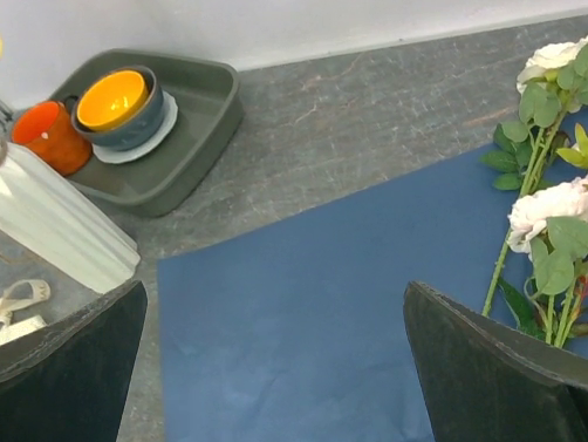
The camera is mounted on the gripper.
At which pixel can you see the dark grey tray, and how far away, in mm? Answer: 193,121, 694 mm
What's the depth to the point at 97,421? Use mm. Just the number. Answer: 109
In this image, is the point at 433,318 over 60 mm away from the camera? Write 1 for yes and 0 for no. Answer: 1
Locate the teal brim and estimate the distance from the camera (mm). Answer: Teal brim not visible.
